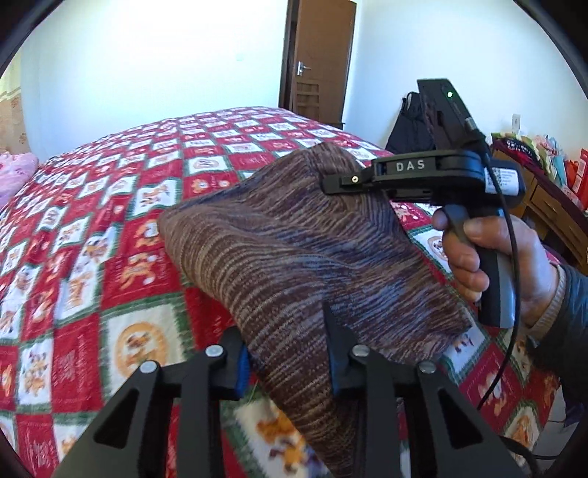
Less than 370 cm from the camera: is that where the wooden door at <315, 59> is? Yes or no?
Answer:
Yes
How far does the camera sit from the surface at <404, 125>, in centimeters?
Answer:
163.7 cm
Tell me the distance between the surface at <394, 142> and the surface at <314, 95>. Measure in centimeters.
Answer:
96.8 cm
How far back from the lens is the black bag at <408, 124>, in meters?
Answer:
1.597 m
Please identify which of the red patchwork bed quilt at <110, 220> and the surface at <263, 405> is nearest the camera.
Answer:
The surface at <263, 405>
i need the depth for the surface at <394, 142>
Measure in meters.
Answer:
1.770 m
